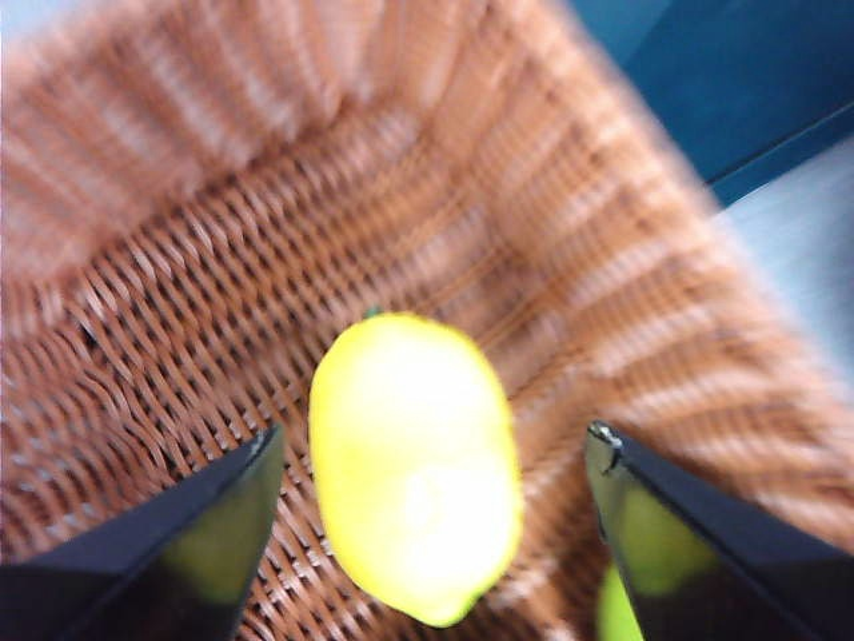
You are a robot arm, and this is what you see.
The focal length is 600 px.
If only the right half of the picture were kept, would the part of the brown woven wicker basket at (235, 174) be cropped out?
yes
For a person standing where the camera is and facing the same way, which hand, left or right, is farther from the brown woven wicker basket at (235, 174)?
right
